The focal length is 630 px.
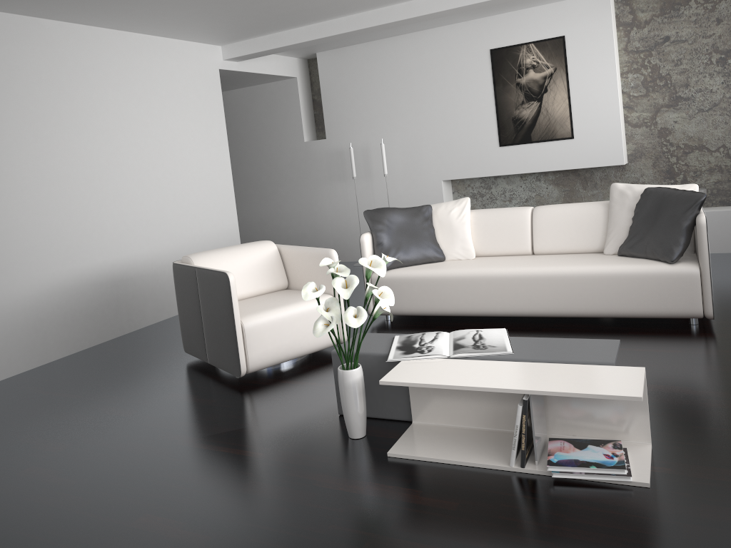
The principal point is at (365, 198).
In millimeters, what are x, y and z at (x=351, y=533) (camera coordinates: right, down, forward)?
(-45, 1090, 2045)

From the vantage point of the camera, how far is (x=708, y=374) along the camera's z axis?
3.00 metres

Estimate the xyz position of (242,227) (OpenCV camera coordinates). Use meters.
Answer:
(-1.61, 0.38, 8.22)

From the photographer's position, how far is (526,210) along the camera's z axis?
15.4 feet

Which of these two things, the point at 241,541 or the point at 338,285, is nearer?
the point at 241,541

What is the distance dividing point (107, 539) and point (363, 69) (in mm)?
5705

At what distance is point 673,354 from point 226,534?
2.43 meters

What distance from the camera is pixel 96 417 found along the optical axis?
333cm

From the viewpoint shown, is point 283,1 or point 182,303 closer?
point 182,303

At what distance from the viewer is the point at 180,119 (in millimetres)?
5821

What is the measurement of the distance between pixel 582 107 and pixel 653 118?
0.68 meters

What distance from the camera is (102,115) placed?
16.6 ft

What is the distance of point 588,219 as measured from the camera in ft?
14.6

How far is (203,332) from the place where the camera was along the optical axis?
388cm

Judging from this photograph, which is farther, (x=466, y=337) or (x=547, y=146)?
(x=547, y=146)

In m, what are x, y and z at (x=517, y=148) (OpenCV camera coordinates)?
(1.56, -0.52, 6.42)

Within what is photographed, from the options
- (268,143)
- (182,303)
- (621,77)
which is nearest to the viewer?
(182,303)

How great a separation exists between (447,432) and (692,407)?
1.04 metres

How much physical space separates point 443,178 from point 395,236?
2336 millimetres

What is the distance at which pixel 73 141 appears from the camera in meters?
4.82

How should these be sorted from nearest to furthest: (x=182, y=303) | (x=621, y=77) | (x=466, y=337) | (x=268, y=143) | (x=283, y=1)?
(x=466, y=337), (x=182, y=303), (x=283, y=1), (x=621, y=77), (x=268, y=143)

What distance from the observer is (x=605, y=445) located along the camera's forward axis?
7.65 feet

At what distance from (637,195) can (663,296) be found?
806 millimetres
